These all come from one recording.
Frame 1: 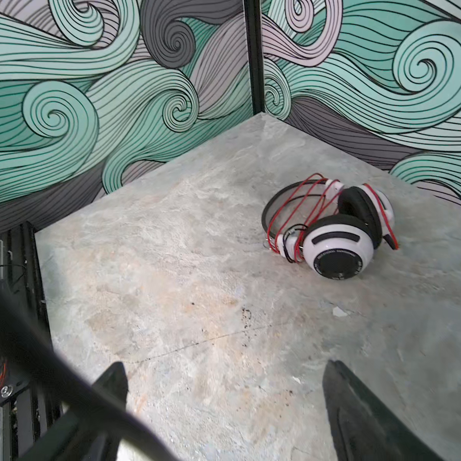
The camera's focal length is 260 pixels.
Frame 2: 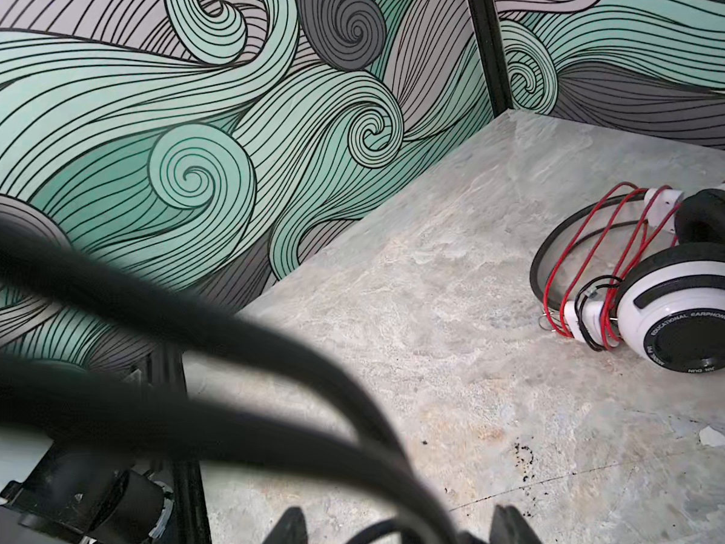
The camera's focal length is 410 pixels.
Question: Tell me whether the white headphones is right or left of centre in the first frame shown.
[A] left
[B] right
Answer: B

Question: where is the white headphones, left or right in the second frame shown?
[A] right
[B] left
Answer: A

